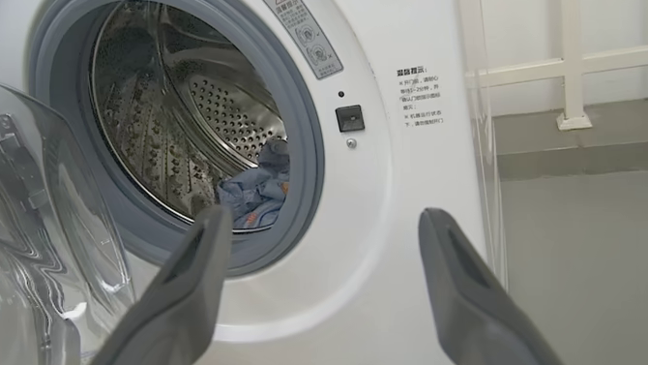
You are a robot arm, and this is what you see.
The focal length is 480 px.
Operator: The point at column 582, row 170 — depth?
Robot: approximately 100.9 cm
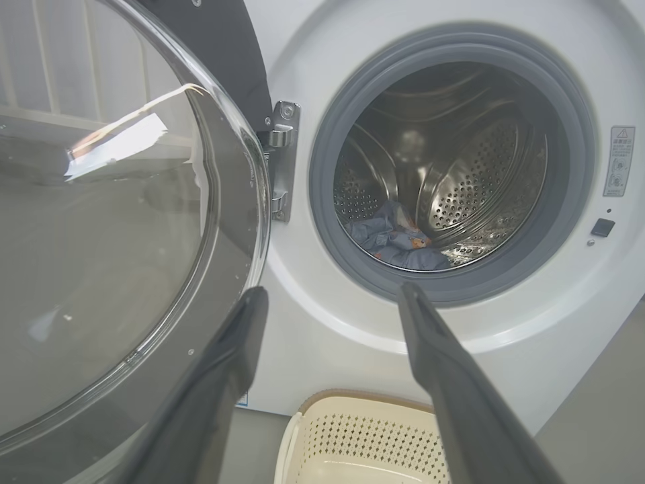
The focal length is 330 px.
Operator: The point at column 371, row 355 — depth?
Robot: approximately 46.1 cm
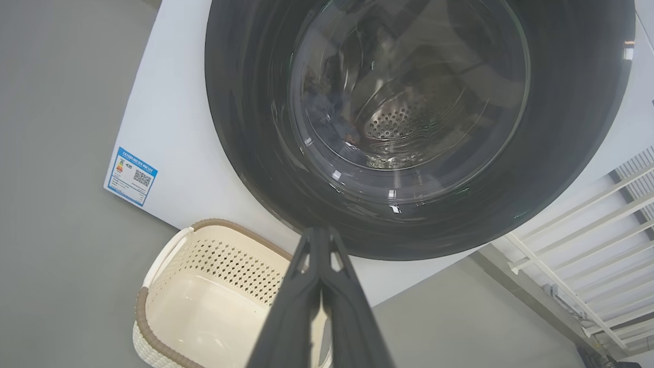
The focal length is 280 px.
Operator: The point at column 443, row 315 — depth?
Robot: approximately 92.4 cm
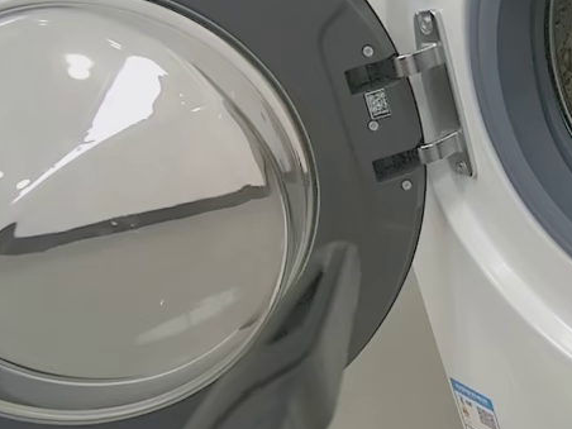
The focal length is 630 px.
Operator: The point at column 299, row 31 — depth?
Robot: approximately 41.8 cm
